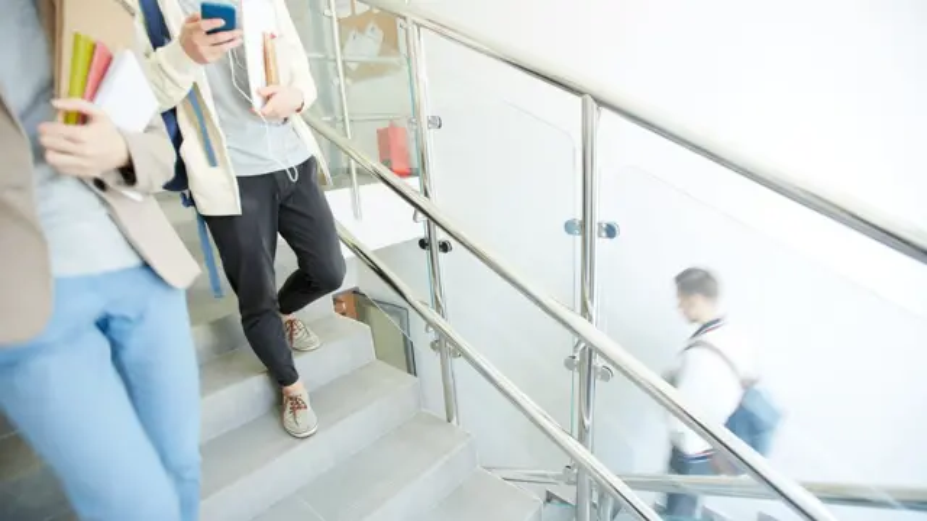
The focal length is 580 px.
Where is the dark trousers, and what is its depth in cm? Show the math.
Position in the image: (261, 251)
Edges: (273, 375), (284, 172)
Apparent span = sqrt((284 - 273)**2 + (375 - 172)**2) = 203 px
Real span ~ 68.3 cm
Distance from the camera = focal length * real span / apparent span = 580 * 68.3 / 203 = 195.1 cm
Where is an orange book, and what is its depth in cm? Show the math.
Position in the image: (97, 70)
Edges: (87, 100), (105, 44)
Apparent span = sqrt((105 - 87)**2 + (100 - 44)**2) = 59 px
Real span ~ 11.5 cm
Distance from the camera = focal length * real span / apparent span = 580 * 11.5 / 59 = 113.1 cm
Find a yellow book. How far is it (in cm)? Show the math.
Position in the image: (78, 71)
Edges: (71, 123), (84, 35)
Apparent span = sqrt((84 - 71)**2 + (123 - 35)**2) = 89 px
Real span ~ 17.0 cm
Distance from the camera = focal length * real span / apparent span = 580 * 17.0 / 89 = 110.8 cm
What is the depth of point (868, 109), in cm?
255.1
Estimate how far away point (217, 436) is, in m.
2.054
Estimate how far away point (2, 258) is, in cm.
103.7
